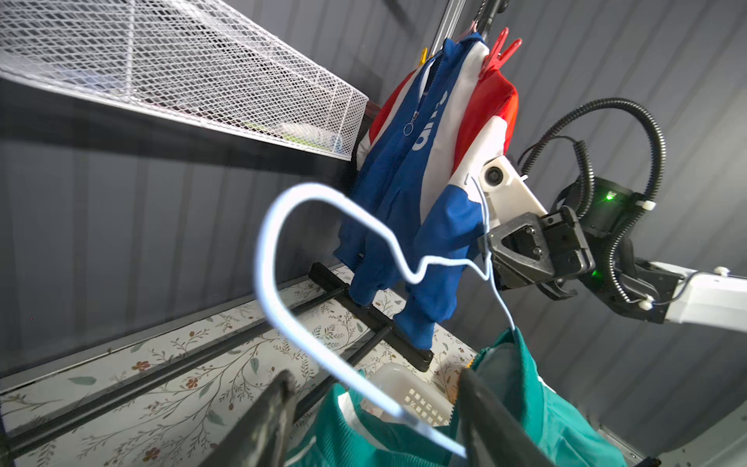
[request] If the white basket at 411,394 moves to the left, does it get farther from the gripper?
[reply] no
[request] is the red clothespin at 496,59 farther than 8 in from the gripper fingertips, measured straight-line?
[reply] yes
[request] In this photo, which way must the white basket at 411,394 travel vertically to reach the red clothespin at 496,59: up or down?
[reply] up
